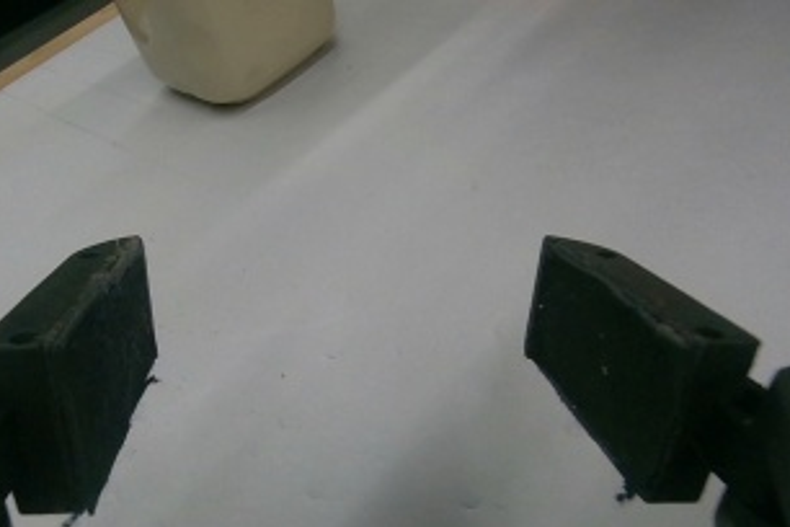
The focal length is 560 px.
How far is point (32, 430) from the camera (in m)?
0.08
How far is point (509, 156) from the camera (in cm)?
19.5
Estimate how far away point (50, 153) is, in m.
0.29
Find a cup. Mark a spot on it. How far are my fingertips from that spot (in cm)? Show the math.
Where the fingertips would meet: at (337, 286), depth ≈ 10.8 cm
Cup: at (231, 45), depth ≈ 23.8 cm
Ahead = object depth − fingertip depth = 23.8 − 10.8 = 13.0 cm
Right of the fingertips ≈ -4.0 cm
Down from the fingertips ≈ -10.9 cm
Distance = √(ahead² + right² + down²) = √(13.0² + (-4.0)² + (-10.9)²) = 17.4 cm
